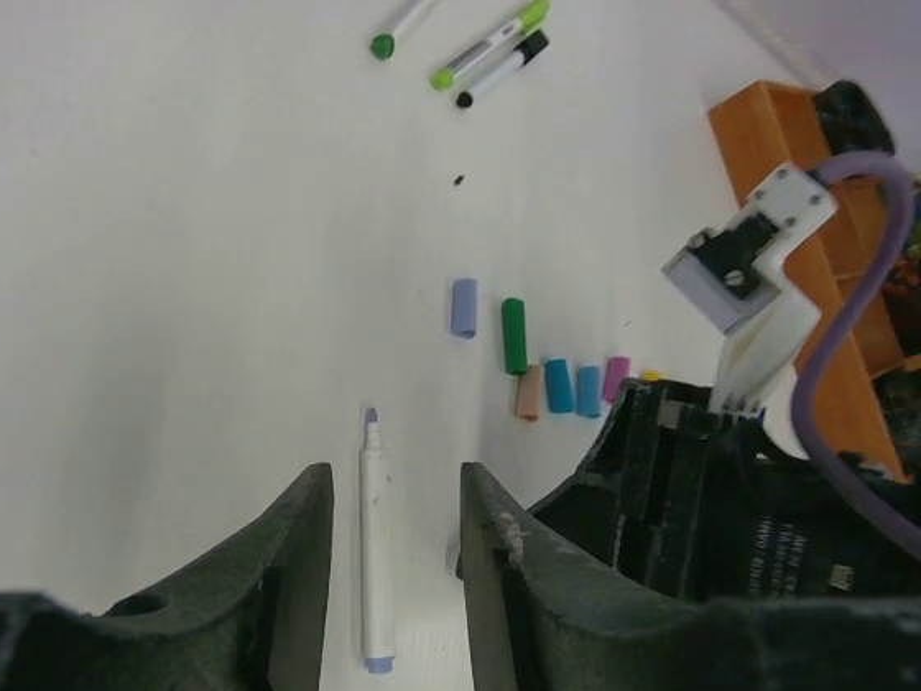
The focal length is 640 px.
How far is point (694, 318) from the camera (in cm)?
46.8
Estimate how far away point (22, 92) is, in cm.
24.2
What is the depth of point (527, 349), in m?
0.36
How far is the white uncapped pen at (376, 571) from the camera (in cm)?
27.5
